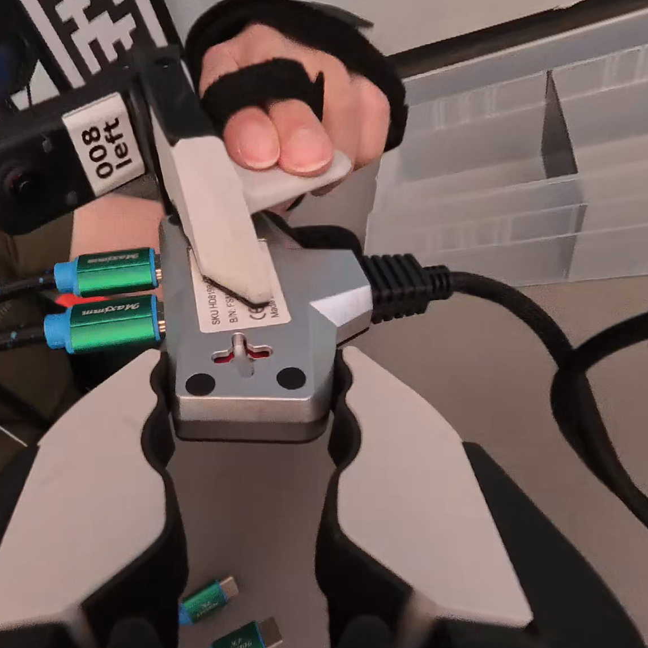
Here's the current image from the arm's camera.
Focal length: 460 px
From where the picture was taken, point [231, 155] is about 152 millimetres away.
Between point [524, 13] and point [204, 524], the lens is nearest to point [204, 524].
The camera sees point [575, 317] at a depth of 378 millimetres.
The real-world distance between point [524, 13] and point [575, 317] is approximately 2662 millimetres.
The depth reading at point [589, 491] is 285 millimetres.
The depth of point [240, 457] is 351 millimetres.
